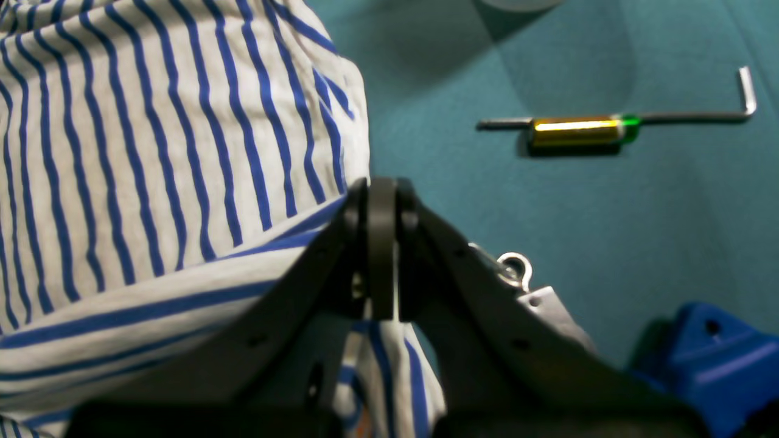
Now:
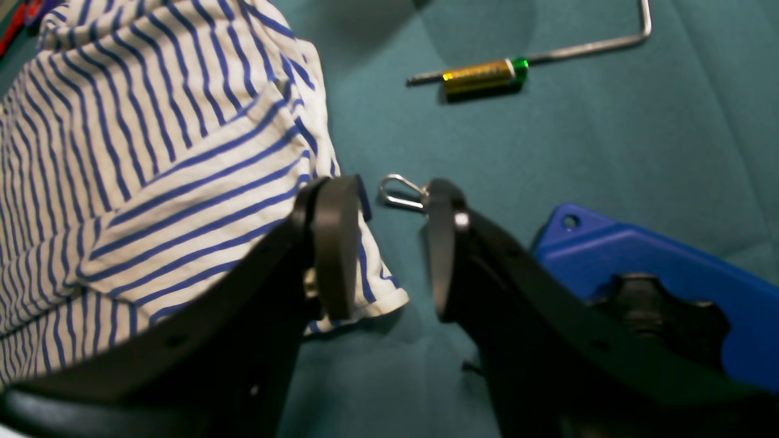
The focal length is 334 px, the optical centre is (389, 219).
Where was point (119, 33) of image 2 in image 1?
[90, 14]
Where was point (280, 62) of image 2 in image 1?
[313, 81]
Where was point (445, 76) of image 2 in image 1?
[538, 126]
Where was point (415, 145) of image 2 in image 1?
[487, 204]
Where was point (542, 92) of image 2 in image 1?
[644, 157]
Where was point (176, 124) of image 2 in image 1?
[151, 140]
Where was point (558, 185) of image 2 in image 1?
[667, 272]
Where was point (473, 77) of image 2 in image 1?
[572, 131]
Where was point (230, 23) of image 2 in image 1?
[246, 22]
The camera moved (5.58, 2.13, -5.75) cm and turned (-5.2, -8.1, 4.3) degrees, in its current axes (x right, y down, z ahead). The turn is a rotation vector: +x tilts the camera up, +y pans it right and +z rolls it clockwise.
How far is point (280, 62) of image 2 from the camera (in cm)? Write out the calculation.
Same point in image 1: (313, 81)
Lens distortion: small
Corrected for the turn = (313, 81) rotated by (5.2, 8.1, -4.3) degrees = (348, 52)
Parallax in x = 348 − 280 = 68 px
Pixels from centre = 348 − 389 = -41 px
Depth = (focal length × move right − pixels from centre × move ahead) ÷ parallax = (334 × 5.58 − (-41) × (-5.75)) ÷ 68 = (1863.72 − 235.75) ÷ 68 = 1627.97 ÷ 68 = 23.9 cm
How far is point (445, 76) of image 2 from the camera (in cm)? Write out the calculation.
Same point in image 1: (538, 126)
Lens distortion: small
Corrected for the turn = (538, 126) rotated by (5.2, 8.1, -4.3) degrees = (595, 69)
Parallax in x = 595 − 445 = 150 px
Pixels from centre = 595 − 389 = 206 px
Depth = (focal length × move right − pixels from centre × move ahead) ÷ parallax = (334 × 5.58 − 206 × (-5.75)) ÷ 150 = (1863.72 − (-1184.5)) ÷ 150 = 3048.22 ÷ 150 = 20.3 cm
